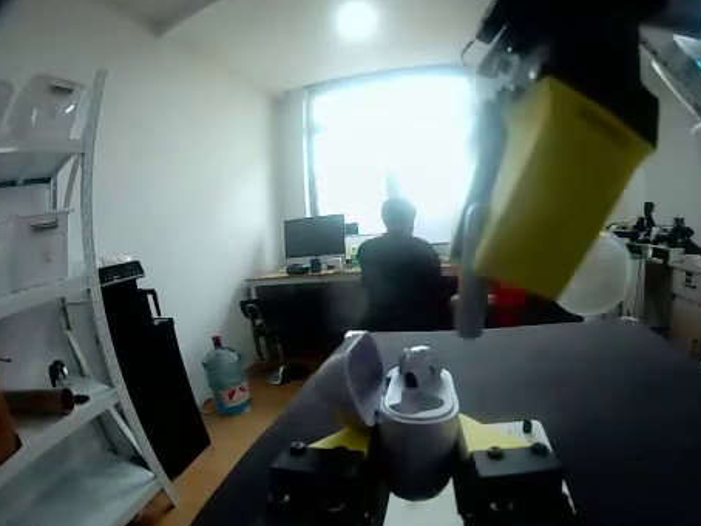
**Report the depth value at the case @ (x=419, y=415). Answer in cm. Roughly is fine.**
8 cm

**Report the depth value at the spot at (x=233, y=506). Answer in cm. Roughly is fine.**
24 cm

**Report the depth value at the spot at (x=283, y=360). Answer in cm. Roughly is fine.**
239 cm

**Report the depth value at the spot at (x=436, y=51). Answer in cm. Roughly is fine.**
228 cm

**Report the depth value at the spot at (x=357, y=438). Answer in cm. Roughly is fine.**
9 cm

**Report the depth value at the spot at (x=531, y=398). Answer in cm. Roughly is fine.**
35 cm

